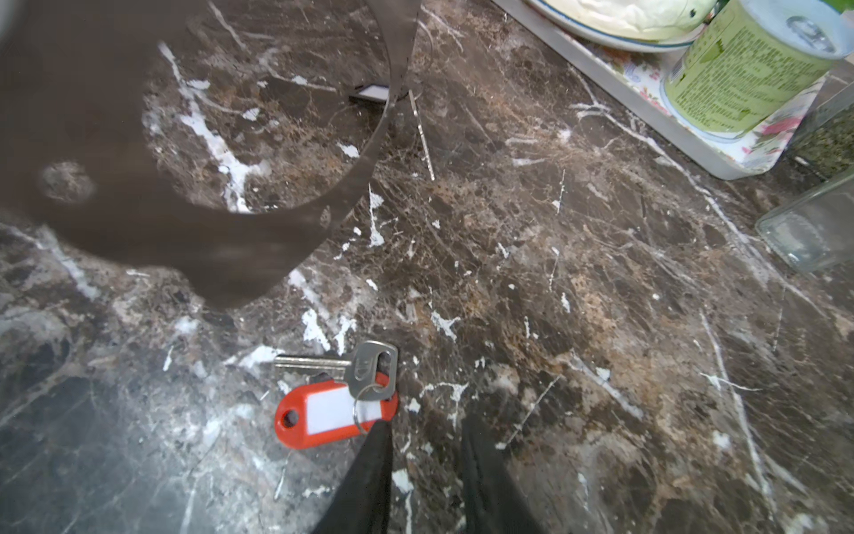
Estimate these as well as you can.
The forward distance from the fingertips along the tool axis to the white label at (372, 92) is 16.2 cm.
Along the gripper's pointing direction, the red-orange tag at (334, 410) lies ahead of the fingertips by 2.3 cm.
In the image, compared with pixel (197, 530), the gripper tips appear higher.
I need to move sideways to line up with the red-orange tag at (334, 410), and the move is 3.7 cm to the left.
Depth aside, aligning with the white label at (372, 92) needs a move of 3.3 cm to the left and 9.3 cm up.
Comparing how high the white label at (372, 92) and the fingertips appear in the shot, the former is higher.
